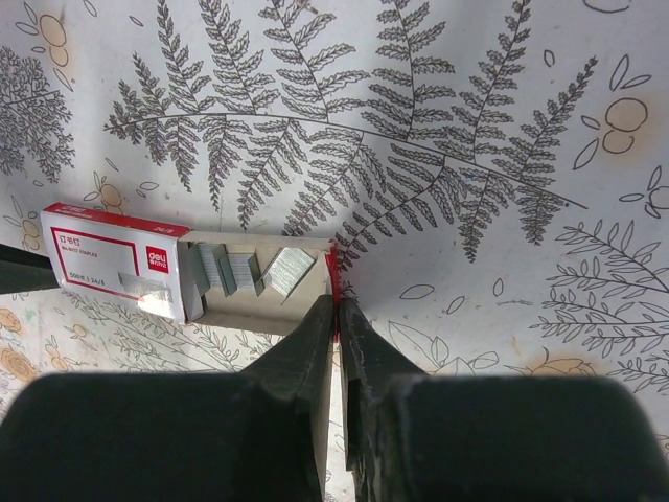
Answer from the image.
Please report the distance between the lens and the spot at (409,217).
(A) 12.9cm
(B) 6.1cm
(A) 12.9cm

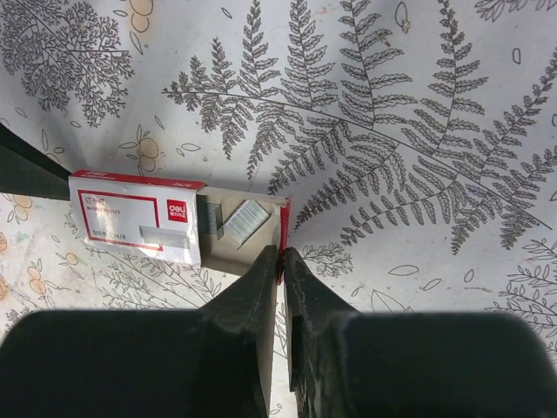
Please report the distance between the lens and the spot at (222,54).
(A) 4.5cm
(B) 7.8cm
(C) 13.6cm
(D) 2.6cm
(C) 13.6cm

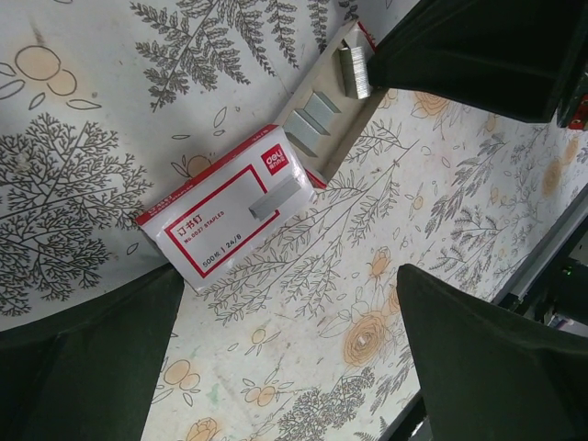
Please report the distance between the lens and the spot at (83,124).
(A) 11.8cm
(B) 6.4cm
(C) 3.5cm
(A) 11.8cm

